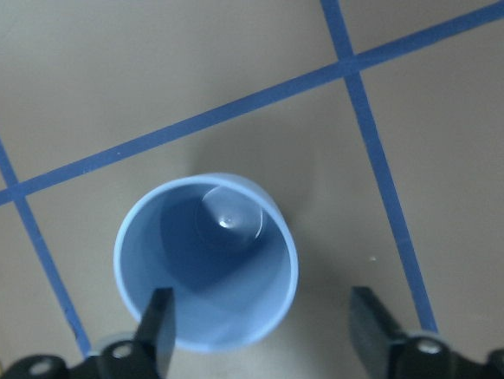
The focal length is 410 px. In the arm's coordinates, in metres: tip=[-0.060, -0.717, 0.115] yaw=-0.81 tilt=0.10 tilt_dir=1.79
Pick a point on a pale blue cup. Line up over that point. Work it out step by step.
Pale blue cup: at (208, 236)
Spot straight below the gripper: (270, 241)
Error right in the picture ≈ -0.042 m
Error up in the picture ≈ 0.000 m
Picture right, in the arm's axes = (cos(yaw), sin(yaw)) = (cos(-0.81), sin(-0.81)) = (0.689, -0.724)
Picture up, in the arm's axes = (-sin(yaw), cos(yaw)) = (0.724, 0.689)
Move = error right · picture right + error up · picture up = -0.042 · (0.689, -0.724) + 0.000 · (0.724, 0.689) = (-0.029, 0.030) m
Target = tip + move = (-0.060, -0.717) + (-0.029, 0.030) = (-0.089, -0.687) m
Length of the move = √((-0.029)² + 0.030²) = 0.042 m
Lined up to begin with (within 0.02 m)? 0.042 ≥ 0.02, so no
